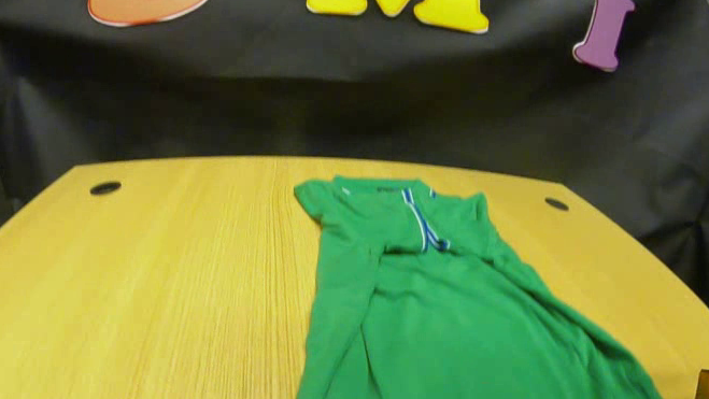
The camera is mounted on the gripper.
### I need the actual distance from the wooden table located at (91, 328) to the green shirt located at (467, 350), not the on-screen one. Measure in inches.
13.1 in

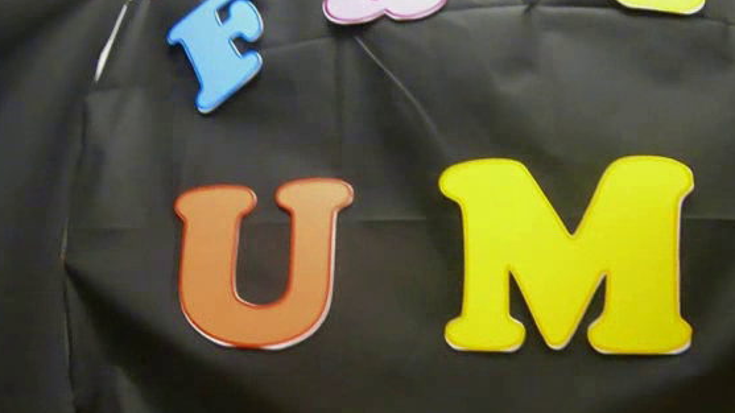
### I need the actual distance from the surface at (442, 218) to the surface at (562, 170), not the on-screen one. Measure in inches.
6.5 in

